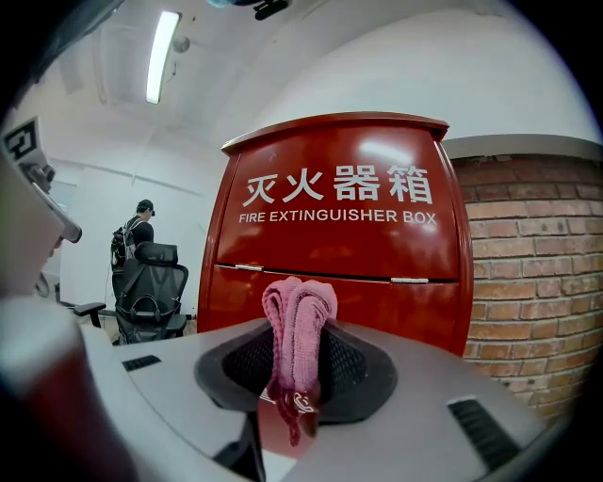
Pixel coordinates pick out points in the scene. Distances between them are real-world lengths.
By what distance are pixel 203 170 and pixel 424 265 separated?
10.067 feet

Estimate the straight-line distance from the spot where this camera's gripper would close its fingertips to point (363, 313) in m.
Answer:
0.065

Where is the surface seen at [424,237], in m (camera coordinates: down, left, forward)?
(-0.010, -0.119, 0.109)

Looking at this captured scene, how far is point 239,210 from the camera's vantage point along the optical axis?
0.176 metres

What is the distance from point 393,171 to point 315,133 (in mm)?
116

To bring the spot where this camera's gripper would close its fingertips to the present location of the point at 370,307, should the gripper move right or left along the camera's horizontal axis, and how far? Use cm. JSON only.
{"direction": "right", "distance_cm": 7.1}

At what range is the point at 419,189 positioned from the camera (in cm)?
11.5

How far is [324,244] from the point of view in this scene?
136 mm

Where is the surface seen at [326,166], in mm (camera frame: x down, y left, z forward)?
(-94, -31, 149)

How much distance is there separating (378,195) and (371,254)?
61 millimetres

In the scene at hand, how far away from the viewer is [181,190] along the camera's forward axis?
1874mm

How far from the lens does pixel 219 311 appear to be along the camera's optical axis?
15.8 centimetres

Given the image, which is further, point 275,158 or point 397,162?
point 275,158

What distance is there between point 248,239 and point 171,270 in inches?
44.30

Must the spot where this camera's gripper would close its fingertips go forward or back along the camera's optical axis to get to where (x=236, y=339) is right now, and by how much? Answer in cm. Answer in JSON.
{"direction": "back", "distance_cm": 4.0}

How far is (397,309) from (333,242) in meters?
0.086

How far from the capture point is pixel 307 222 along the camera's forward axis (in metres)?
0.145

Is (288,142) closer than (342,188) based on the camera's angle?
No

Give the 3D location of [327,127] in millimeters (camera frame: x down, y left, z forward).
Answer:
(-164, -39, 158)

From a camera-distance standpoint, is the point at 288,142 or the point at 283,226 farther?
the point at 288,142

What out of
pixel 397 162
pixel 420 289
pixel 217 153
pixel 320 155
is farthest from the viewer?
pixel 217 153

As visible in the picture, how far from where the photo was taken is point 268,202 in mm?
164

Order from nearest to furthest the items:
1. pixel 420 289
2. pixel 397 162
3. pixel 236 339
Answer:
pixel 236 339, pixel 420 289, pixel 397 162

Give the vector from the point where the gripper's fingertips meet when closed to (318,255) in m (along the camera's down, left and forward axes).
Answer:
(-0.045, -0.026, 0.030)

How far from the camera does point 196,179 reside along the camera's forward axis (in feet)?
6.682

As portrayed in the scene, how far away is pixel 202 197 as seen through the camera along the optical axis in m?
2.129

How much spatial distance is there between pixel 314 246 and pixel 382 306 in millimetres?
85
